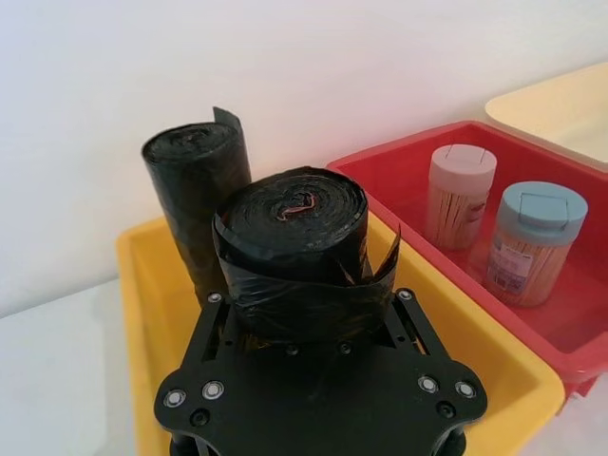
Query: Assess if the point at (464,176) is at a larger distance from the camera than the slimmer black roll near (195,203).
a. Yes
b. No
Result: a
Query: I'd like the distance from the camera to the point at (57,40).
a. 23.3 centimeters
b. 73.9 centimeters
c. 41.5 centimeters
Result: a
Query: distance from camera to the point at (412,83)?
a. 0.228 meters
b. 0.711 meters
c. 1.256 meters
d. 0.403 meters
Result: d
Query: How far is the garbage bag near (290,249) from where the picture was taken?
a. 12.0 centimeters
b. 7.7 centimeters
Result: a
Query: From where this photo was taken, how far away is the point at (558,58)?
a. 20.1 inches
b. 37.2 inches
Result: a
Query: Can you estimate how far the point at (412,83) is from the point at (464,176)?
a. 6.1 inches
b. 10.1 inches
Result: a
